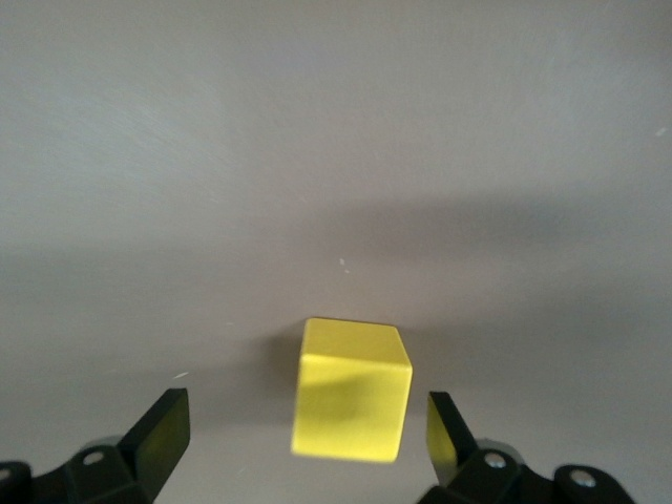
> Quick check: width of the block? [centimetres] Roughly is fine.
~5 cm
